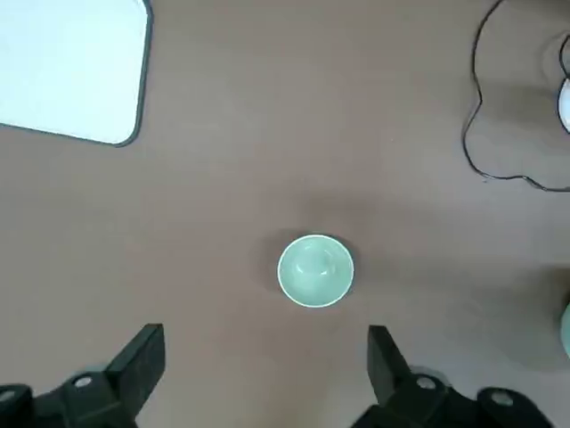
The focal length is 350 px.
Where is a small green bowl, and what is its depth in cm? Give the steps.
Pixel: (315, 267)
Edges: (277, 271), (354, 271)
Span in the image = 354 - 277 = 77 px
True span ≈ 12.4 cm
Distance = focal length · true span / span in the image = 350 · 12.4 / 77 = 56.4 cm
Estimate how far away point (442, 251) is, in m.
0.60
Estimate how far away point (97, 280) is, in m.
0.61
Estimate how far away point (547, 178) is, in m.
0.57
